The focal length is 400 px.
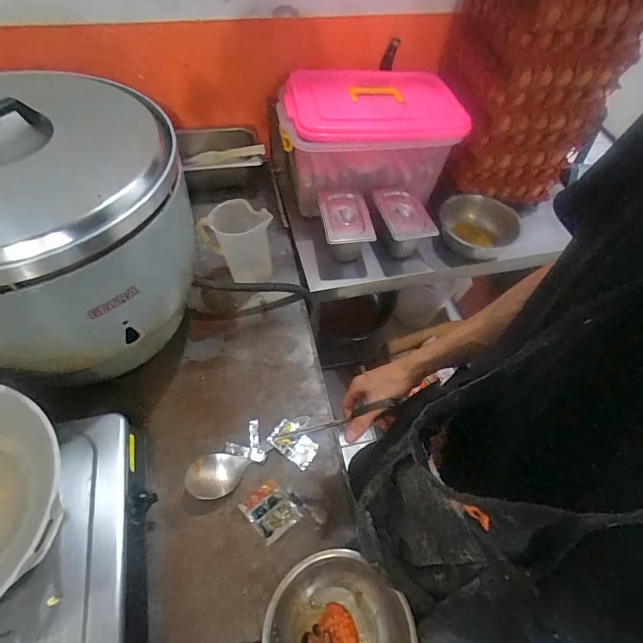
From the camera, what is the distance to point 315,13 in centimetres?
89.4

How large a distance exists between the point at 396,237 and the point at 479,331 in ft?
1.613

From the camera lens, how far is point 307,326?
0.898 meters

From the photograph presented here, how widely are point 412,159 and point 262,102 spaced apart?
0.438m

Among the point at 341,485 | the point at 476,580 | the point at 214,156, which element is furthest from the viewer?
the point at 214,156

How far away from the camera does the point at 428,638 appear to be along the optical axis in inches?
20.84

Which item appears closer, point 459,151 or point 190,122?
point 459,151

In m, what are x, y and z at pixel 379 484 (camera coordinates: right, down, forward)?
(0.085, 0.240, 0.592)

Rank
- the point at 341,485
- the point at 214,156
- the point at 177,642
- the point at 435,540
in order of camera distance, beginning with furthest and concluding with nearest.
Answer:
the point at 214,156, the point at 341,485, the point at 177,642, the point at 435,540

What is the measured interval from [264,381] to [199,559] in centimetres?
32.5

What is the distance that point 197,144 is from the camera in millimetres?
1177

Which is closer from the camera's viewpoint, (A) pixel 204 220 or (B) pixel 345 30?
(A) pixel 204 220

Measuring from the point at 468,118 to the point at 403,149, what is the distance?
15.4cm

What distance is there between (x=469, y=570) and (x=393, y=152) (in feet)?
2.798

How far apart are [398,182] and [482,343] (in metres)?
0.627

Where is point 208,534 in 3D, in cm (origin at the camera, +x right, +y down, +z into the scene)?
(-19.2, 36.1, 68.5)

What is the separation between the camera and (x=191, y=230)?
2.822ft

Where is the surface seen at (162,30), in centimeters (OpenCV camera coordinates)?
(-33.1, -60.8, 84.1)

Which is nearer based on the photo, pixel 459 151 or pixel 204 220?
pixel 204 220

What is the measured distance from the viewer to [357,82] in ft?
3.338

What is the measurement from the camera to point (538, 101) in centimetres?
87.4

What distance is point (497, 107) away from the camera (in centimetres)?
87.0

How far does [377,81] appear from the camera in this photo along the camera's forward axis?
1032 millimetres
